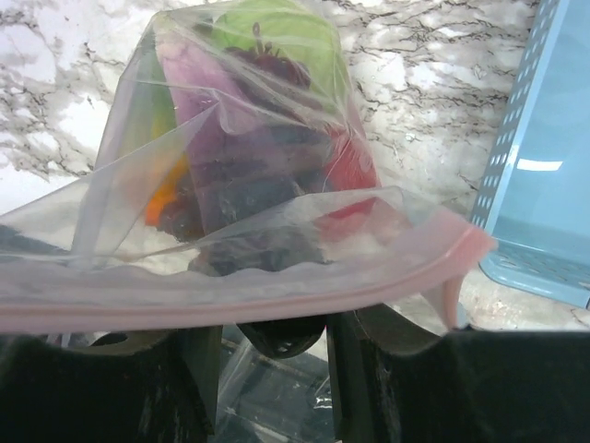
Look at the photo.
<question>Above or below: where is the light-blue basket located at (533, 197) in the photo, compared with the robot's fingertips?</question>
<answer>above</answer>
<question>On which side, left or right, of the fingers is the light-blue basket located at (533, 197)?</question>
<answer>right</answer>
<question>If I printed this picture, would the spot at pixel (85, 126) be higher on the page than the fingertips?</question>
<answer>yes</answer>
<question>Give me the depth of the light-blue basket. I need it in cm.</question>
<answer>27.6</answer>
